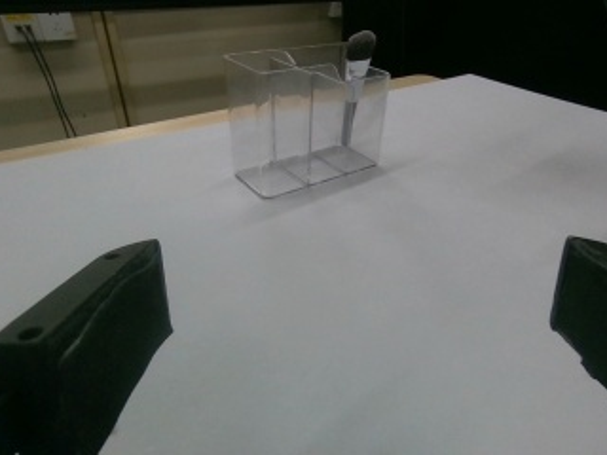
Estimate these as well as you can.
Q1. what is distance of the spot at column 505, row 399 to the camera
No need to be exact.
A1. 0.19 m from the camera.

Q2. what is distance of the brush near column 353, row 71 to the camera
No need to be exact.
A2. 0.32 m from the camera.

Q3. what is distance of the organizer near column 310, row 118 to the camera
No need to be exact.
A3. 0.31 m from the camera.

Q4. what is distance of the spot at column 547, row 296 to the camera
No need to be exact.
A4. 0.24 m from the camera.

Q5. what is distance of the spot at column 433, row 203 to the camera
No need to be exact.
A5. 0.33 m from the camera.

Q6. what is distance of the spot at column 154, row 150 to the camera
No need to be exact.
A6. 0.41 m from the camera.

